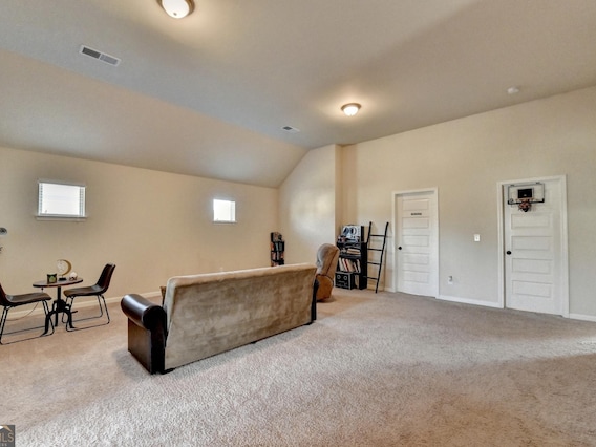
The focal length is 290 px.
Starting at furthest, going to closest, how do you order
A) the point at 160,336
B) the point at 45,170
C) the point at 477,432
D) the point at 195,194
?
the point at 195,194 > the point at 45,170 > the point at 160,336 > the point at 477,432

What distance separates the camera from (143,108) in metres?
4.44

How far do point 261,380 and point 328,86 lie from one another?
12.2ft

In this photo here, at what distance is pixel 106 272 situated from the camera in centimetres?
403

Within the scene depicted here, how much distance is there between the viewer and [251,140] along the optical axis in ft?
20.2

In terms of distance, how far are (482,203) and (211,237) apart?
18.0 feet

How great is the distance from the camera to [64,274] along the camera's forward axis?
3.86 meters

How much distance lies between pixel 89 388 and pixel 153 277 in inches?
141

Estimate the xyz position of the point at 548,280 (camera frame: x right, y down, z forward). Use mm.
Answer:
(3854, 885, 4646)

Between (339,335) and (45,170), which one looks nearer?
(339,335)

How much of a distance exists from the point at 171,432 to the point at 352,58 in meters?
3.92

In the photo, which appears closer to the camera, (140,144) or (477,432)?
(477,432)

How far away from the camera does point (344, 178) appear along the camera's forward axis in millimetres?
7064

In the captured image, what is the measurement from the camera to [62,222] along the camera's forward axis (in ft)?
15.0

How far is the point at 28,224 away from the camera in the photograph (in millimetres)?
4244

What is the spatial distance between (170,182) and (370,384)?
5301 millimetres

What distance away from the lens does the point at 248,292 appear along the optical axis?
3074 millimetres

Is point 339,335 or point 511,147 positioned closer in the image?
point 339,335

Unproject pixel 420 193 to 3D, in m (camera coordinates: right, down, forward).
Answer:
(2.47, -0.61, 5.98)

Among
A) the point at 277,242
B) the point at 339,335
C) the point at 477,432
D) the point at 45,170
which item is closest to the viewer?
the point at 477,432

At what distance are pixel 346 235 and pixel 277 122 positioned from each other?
9.54ft

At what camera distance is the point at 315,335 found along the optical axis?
11.7 feet

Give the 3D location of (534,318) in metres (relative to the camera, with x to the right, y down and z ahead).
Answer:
(3.46, 1.40, 4.41)
